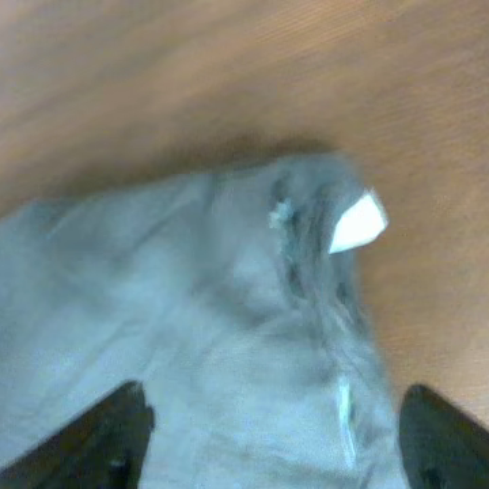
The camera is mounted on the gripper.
[request] Please report the distance between the lens and the grey fabric seen at (170, 284). Report lengths in mm.
[reply] roughly 284 mm
[request] How far left or right of the fingertips is the grey fabric seen at (170, 284) (mm)?
[reply] 67 mm to the left
